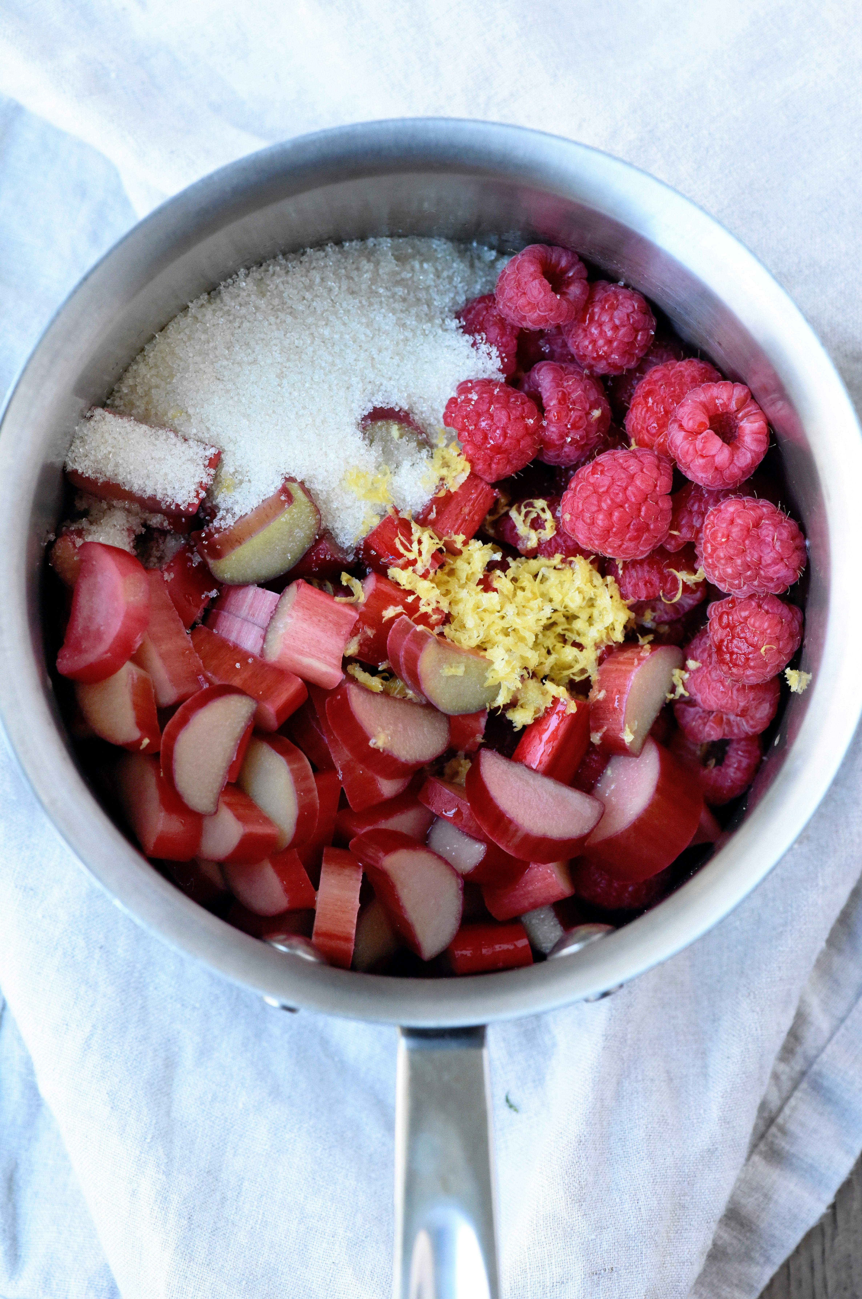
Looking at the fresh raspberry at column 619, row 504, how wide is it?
~2.0cm
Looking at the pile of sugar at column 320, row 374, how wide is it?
~7.5cm
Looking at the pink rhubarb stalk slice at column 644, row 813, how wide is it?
~2.6cm
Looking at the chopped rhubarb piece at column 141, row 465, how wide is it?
~1.4cm
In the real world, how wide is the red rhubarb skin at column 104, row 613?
~1.4cm
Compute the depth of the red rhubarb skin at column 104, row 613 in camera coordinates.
~25.2cm
